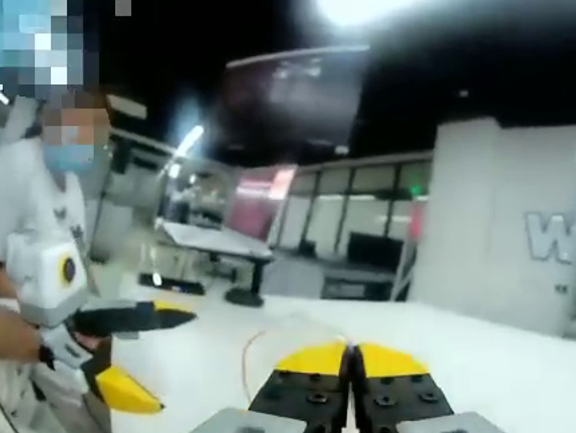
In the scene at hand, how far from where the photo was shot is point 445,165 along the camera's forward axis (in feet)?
11.894

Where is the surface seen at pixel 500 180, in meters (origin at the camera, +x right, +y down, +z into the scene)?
(2.751, -0.477, 2.936)

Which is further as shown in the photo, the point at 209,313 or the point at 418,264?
the point at 418,264

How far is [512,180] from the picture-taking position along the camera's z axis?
2801mm

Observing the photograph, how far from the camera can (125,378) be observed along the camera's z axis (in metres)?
0.147

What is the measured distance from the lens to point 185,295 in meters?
0.615

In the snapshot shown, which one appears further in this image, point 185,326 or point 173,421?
point 185,326

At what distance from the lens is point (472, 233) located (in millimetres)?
3107

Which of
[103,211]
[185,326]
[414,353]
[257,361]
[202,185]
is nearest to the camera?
[257,361]

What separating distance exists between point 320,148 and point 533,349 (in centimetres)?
86.3

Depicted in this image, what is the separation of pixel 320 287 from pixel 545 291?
2518mm

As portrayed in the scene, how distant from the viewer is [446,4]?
1.793 meters

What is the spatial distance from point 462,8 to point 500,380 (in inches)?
116.46

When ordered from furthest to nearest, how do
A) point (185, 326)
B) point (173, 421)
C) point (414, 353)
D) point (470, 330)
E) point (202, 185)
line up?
point (202, 185)
point (470, 330)
point (414, 353)
point (185, 326)
point (173, 421)

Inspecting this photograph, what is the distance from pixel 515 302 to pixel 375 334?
297.5 cm

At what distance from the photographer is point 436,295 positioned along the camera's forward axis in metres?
3.222

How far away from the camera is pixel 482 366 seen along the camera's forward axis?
0.420 m

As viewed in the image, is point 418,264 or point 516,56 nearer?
point 516,56

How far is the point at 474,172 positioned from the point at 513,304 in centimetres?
190.2

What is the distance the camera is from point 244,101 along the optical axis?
930 millimetres

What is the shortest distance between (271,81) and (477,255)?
3.347 metres

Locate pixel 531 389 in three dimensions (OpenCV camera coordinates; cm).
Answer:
(40.2, 31.6, 28.5)

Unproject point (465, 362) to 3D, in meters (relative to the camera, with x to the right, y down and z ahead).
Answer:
(0.356, 0.315, 0.451)
